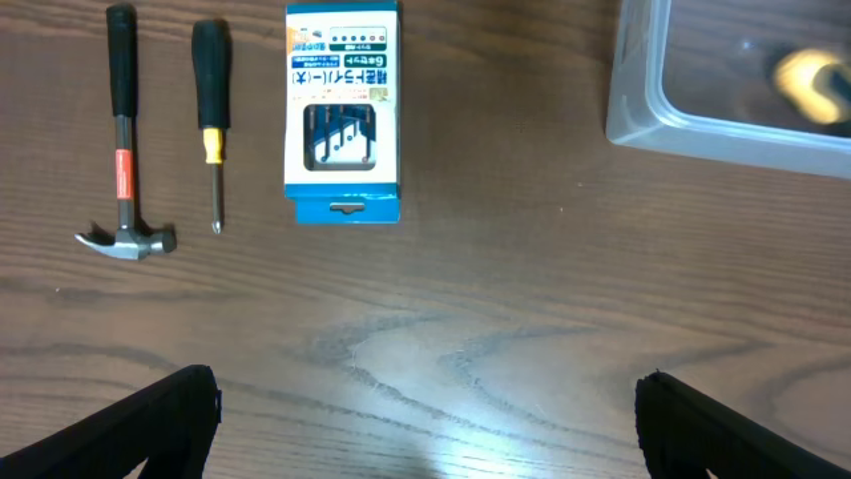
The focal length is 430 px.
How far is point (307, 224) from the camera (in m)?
0.312
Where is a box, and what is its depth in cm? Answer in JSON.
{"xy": [341, 141], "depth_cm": 30.2}
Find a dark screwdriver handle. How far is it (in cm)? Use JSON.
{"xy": [210, 39], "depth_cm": 30.3}
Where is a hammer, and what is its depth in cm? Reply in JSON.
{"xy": [130, 245], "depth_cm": 30.5}
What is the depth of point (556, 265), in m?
0.303
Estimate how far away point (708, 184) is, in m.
0.298
